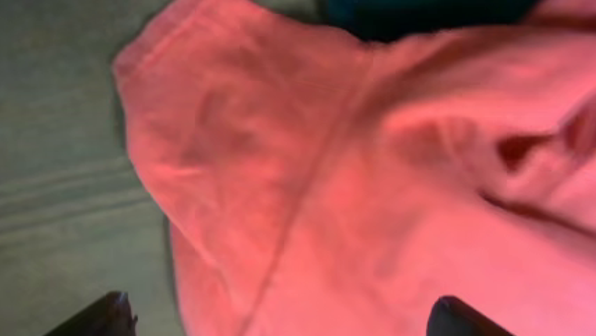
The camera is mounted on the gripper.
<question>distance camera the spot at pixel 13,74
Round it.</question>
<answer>The depth is 9 in.</answer>
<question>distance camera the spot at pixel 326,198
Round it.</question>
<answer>The depth is 10 in.</answer>
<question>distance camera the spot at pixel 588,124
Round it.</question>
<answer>The depth is 10 in.</answer>
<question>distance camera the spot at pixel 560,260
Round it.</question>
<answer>The depth is 10 in.</answer>
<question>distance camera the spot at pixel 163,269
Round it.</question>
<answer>The depth is 10 in.</answer>
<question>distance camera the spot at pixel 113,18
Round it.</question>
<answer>The depth is 9 in.</answer>
